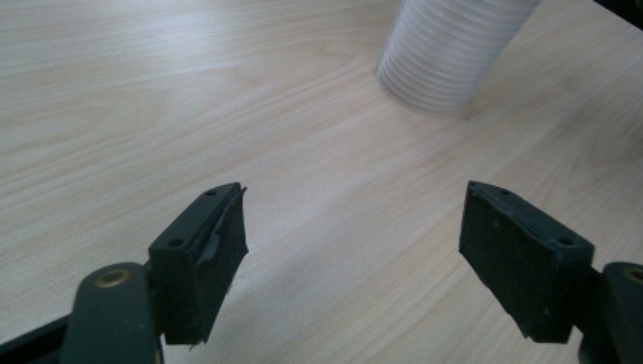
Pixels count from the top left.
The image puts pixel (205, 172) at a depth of six inches.
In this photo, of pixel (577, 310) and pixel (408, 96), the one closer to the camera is pixel (577, 310).
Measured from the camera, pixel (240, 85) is eight inches away.
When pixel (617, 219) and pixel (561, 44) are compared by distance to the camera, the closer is pixel (617, 219).
